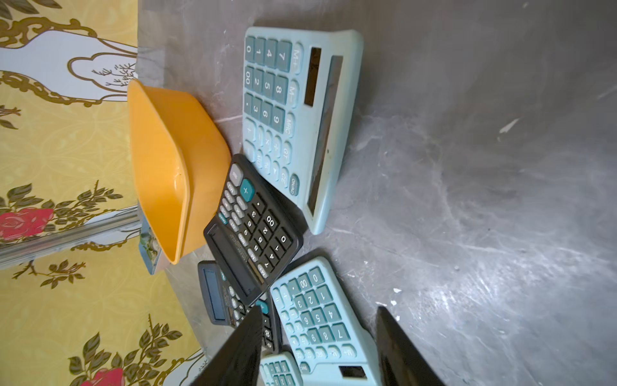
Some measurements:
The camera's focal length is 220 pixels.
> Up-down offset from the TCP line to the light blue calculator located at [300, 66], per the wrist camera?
9.5 centimeters up
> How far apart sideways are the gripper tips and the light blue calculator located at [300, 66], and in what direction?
1.1 centimeters to the left
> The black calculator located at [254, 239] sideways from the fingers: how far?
7.3 centimeters to the left
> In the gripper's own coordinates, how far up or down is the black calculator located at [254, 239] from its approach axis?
7.1 centimeters down
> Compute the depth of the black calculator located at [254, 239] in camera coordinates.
25.6 centimeters
